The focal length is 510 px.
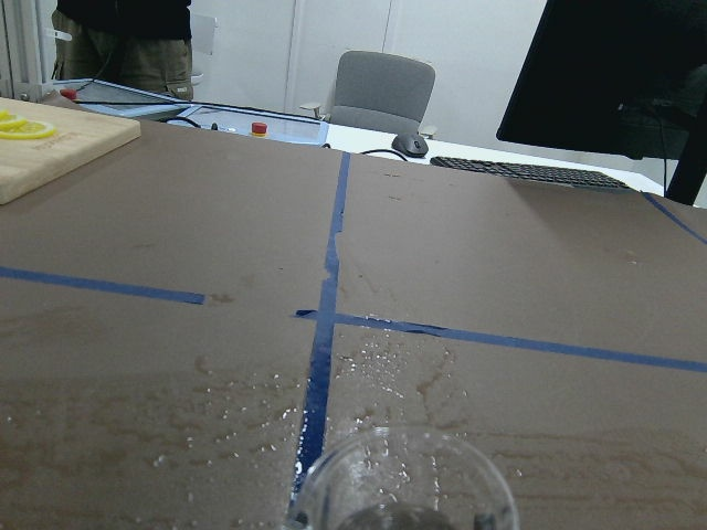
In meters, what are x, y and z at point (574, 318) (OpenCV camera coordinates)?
(0.150, 0.038, 0.349)

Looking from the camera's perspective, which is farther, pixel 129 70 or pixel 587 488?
pixel 129 70

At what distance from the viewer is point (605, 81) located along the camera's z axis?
0.700m

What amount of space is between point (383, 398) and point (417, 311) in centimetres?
8.9

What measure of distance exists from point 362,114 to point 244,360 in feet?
7.087

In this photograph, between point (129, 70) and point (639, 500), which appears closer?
point (639, 500)

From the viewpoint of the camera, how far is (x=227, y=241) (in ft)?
1.217

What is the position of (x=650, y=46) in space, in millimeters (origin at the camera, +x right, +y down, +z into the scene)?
(400, -294, 690)

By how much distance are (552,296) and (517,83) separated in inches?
16.19

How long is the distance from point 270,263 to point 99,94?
36.13 inches

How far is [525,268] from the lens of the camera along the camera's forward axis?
41.2 cm

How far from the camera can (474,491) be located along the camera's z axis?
8.03 inches

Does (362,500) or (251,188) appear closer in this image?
(362,500)

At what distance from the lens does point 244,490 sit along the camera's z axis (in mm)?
187

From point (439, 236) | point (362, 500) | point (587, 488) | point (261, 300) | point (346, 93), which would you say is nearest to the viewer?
point (362, 500)

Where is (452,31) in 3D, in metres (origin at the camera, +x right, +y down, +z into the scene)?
(0.445, -1.060, 2.333)

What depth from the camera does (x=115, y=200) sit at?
0.403 metres

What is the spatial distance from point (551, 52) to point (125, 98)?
2.733 ft

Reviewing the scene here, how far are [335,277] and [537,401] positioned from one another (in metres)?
0.150

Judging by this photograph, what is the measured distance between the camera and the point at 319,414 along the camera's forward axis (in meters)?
0.228

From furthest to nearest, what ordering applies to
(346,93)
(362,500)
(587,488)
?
(346,93) → (587,488) → (362,500)

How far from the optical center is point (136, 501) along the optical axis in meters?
0.176

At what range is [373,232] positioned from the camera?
1.412ft
